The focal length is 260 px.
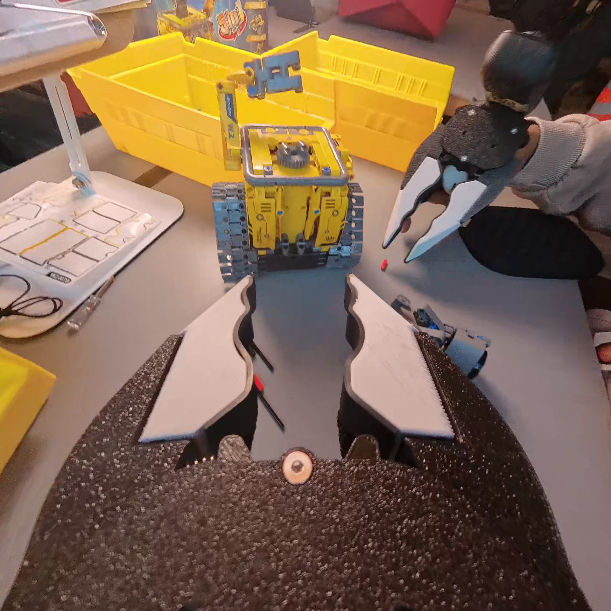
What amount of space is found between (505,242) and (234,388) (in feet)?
1.321

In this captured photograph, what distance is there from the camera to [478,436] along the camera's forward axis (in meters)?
0.062

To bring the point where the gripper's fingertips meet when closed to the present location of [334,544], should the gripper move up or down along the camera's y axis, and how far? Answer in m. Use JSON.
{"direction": "down", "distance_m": 0.054}

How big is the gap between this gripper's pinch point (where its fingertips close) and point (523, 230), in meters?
0.375

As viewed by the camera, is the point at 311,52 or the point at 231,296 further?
the point at 311,52

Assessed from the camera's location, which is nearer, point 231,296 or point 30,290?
point 231,296

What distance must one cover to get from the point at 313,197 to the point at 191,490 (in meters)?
0.219

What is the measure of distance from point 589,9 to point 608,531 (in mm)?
1614

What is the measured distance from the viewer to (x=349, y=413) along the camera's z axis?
0.076m

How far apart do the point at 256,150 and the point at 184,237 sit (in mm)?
150

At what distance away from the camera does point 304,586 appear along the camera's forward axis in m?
0.038

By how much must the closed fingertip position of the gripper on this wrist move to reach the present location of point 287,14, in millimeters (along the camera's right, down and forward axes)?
(-48, -782, 549)

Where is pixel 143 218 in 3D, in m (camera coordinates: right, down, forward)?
(-0.198, -0.106, 0.312)

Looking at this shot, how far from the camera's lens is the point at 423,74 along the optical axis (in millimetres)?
485

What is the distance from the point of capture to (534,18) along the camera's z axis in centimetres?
121.8

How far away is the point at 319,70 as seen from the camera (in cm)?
53.6

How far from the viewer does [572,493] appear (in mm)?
204

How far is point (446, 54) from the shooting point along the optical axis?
0.681 meters

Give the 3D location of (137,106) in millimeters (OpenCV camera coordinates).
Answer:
(-201, -239, 307)

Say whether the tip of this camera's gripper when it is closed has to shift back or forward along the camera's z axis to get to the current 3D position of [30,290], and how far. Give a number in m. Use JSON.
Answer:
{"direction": "forward", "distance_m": 0.092}

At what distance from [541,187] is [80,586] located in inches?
18.02

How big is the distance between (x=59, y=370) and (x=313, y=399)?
216 mm

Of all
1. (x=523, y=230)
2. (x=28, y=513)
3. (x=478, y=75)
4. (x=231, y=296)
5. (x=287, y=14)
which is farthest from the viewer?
(x=287, y=14)

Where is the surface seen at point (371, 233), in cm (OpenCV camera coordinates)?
(9.1, -9.8, 35.2)

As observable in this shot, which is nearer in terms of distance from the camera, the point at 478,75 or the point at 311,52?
the point at 311,52

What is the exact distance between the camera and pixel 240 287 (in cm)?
12.1

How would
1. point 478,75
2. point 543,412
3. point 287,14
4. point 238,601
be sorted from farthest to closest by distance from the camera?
point 287,14 → point 478,75 → point 543,412 → point 238,601
